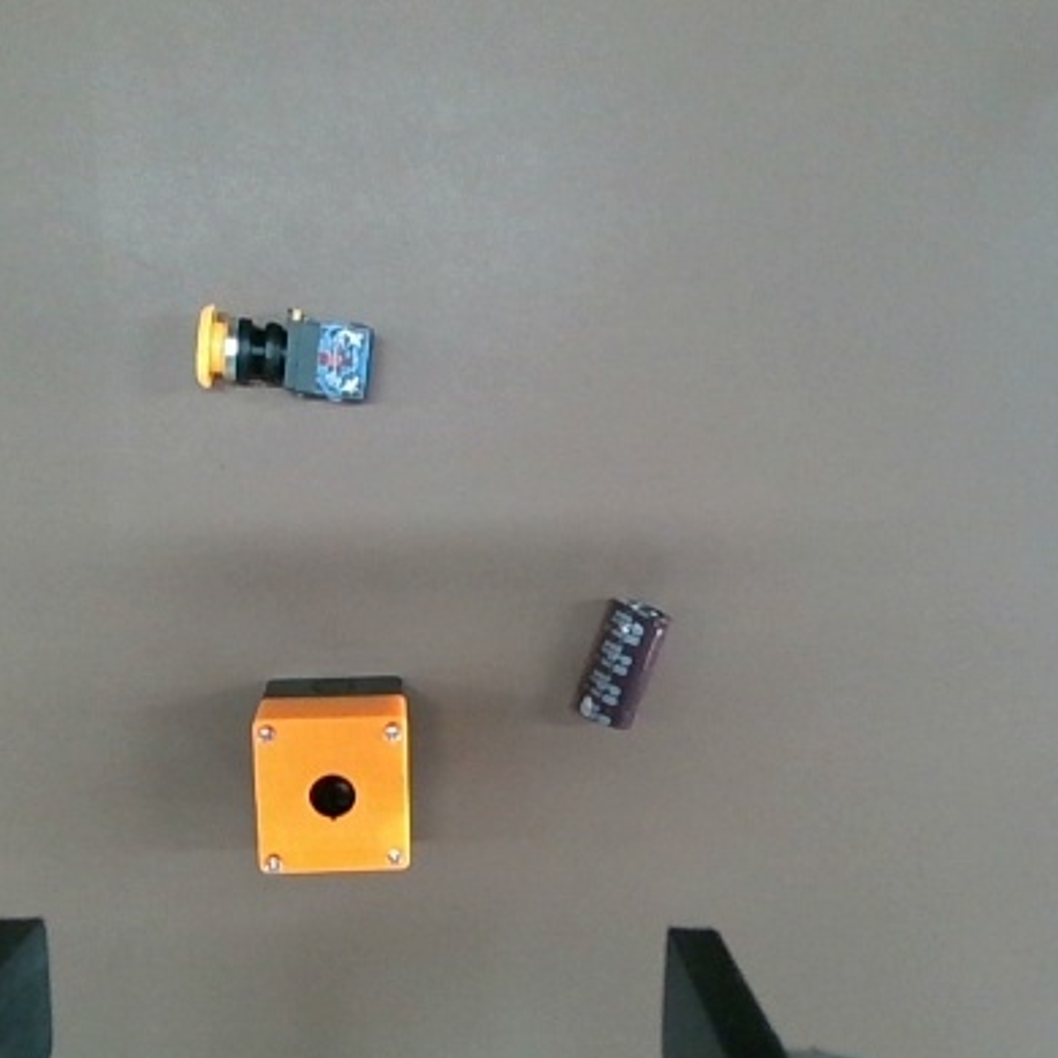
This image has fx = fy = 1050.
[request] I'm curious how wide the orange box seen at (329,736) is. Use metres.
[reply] 0.071 metres
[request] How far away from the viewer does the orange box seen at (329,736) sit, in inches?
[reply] 19.2 inches
